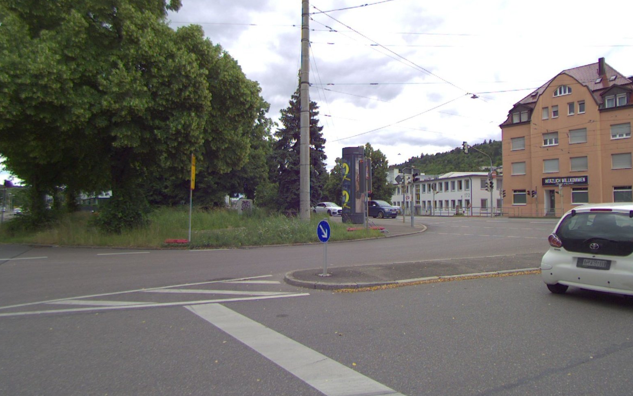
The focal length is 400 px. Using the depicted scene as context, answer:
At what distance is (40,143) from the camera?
17.9 meters

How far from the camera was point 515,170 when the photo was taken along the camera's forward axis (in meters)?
52.3

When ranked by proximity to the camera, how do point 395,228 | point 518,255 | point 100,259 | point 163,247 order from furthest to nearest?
point 395,228
point 163,247
point 100,259
point 518,255

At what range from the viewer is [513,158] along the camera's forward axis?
52.4m

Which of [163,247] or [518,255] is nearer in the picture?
[518,255]

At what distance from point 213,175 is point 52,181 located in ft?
46.7

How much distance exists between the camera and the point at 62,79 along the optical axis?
46.9 ft

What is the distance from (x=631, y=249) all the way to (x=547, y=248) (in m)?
1.04

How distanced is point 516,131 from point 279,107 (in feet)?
115

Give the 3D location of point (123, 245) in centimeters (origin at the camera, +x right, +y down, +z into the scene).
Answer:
(-731, 172, 1543)

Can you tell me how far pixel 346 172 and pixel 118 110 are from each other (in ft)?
47.9

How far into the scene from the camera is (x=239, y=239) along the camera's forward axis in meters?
15.8

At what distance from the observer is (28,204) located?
24.2m

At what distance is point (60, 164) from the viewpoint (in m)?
24.1

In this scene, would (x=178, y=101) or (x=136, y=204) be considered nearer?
(x=178, y=101)

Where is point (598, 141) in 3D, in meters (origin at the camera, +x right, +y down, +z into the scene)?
(32.01, -6.24, 44.86)

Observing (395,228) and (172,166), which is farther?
(395,228)

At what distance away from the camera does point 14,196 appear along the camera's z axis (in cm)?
2399

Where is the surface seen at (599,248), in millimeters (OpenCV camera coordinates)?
(3891, 663, 5466)

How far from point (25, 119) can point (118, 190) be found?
4336 mm

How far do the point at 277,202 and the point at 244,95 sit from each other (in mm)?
14471

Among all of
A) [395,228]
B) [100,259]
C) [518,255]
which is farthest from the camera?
[395,228]

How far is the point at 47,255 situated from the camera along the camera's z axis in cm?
1134
